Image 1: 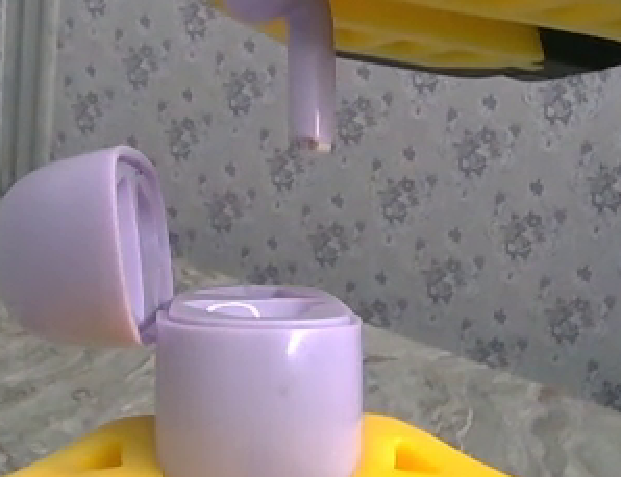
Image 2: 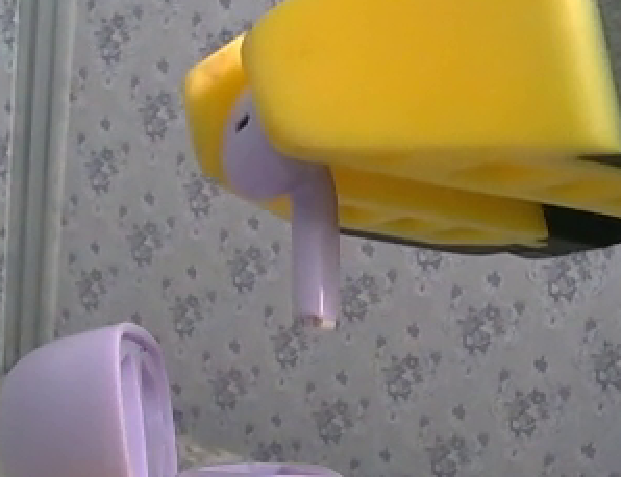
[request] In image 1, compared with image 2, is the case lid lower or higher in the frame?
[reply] Higher.
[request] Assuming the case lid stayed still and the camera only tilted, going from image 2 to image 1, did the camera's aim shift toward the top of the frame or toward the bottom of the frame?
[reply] Toward the bottom of the frame.
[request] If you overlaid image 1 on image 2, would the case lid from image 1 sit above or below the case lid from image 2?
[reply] Above.
